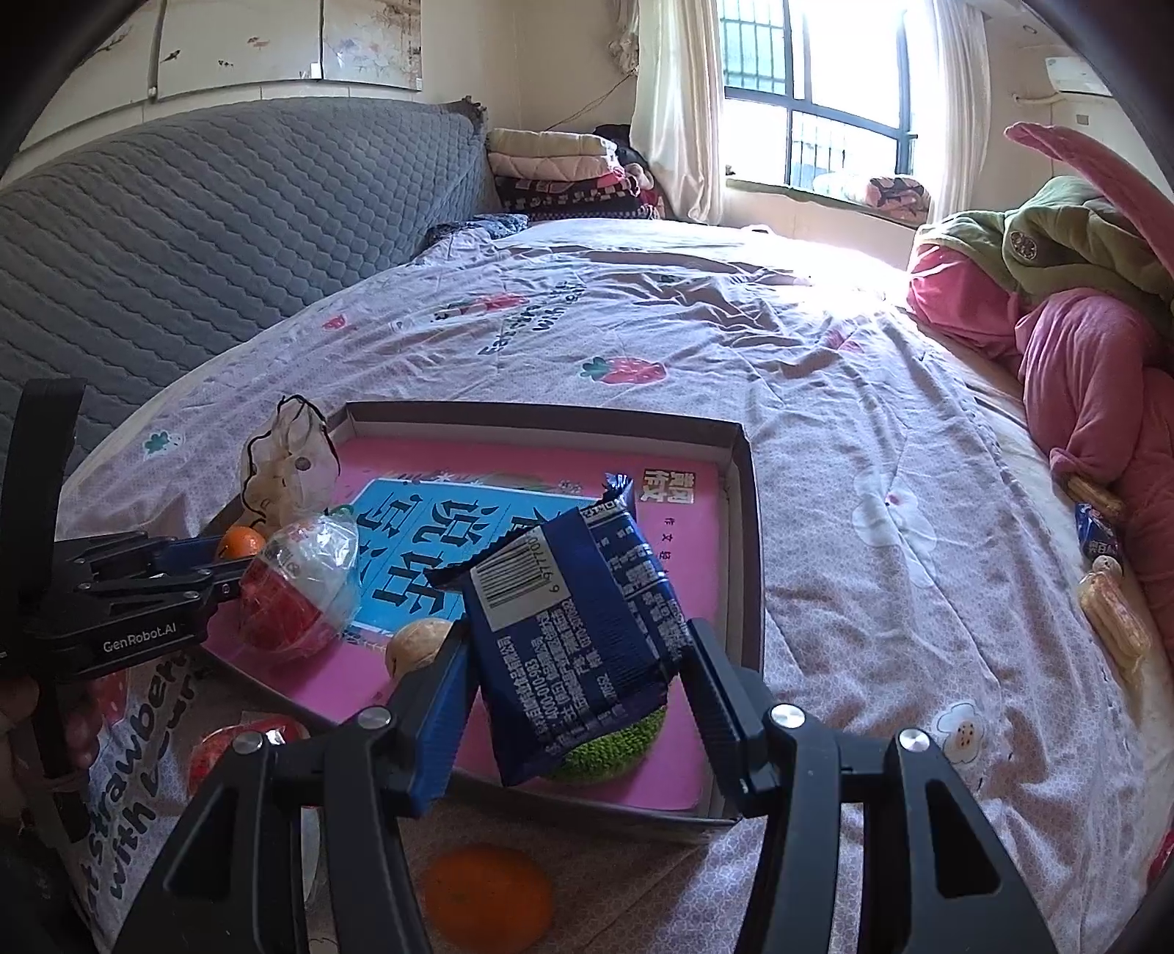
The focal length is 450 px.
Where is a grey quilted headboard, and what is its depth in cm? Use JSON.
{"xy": [344, 180], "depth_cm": 77.2}
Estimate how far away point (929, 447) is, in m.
0.291
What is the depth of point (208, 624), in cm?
18.7
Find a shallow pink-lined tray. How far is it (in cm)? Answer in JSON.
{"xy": [332, 684], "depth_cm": 16.5}
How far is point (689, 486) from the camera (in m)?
0.258
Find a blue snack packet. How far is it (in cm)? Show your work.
Location: (580, 634)
Opposite edges: (480, 679), (670, 585)
Span in pixels = √((670 - 480)² + (679 - 585)²) = 212 px
True span ≈ 5.0 cm
Distance = focal length · true span / span in pixels = 450 · 5.0 / 212 = 10.6 cm
